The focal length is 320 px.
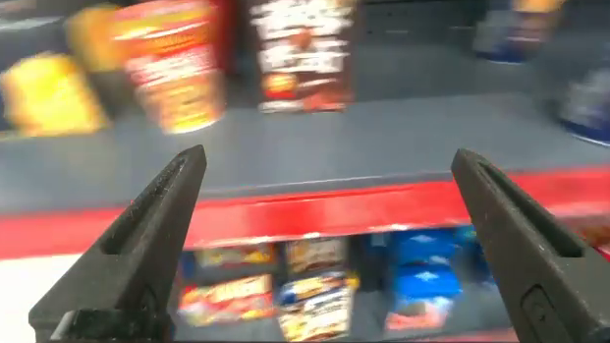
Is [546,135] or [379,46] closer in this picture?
[546,135]

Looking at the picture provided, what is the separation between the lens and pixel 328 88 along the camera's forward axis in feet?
1.08

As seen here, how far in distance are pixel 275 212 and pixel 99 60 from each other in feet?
1.11

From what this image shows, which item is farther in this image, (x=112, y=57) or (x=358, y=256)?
(x=358, y=256)

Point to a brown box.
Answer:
[303, 54]

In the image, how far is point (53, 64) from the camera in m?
0.28

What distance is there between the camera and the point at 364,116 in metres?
0.34

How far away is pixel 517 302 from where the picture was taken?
0.09 metres

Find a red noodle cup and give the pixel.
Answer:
(176, 63)

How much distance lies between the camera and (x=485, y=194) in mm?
100

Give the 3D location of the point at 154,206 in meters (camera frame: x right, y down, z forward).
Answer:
(-0.043, 0.010, 0.091)

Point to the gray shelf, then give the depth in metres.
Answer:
(383, 142), 0.313 metres

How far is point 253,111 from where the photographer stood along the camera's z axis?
0.35 meters

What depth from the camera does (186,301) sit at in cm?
51.0

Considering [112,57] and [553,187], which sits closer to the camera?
[553,187]

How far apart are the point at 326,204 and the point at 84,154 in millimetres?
235

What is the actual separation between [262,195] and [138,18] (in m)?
0.18

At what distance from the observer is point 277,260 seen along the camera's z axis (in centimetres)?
63.7

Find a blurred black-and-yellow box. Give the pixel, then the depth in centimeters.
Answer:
(48, 93), 30.1 centimeters

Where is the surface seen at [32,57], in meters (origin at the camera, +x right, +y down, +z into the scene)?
(-0.236, -0.099, 0.279)

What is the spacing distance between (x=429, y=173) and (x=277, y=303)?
11.64 inches
